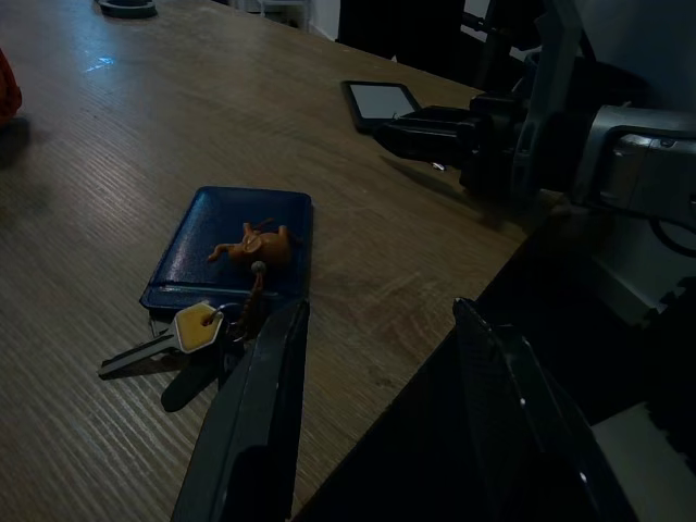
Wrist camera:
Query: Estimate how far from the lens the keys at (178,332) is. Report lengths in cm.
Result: 18.2 cm
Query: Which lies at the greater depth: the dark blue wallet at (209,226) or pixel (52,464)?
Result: the dark blue wallet at (209,226)
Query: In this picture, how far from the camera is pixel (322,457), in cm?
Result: 16.0 cm
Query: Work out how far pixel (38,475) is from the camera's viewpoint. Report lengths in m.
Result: 0.146 m
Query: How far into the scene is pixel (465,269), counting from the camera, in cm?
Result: 24.9 cm
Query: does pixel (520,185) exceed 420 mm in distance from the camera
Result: no
